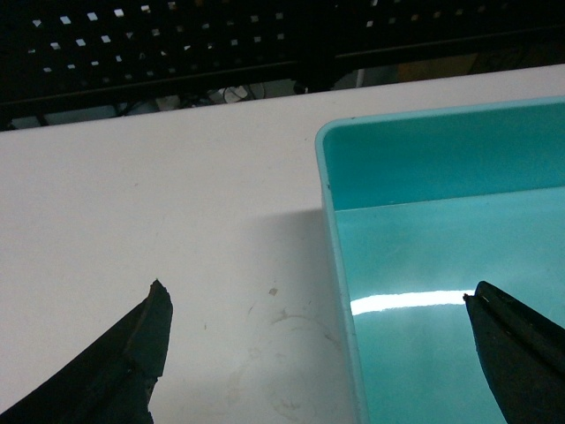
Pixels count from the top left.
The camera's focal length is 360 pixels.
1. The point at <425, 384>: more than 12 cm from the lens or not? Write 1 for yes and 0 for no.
1
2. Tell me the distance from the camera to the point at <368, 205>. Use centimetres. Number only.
27.2
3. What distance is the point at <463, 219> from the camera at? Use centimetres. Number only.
27.0
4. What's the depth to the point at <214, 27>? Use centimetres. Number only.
53.2
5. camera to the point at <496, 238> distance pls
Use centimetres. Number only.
26.4
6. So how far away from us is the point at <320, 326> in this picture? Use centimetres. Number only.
24.4
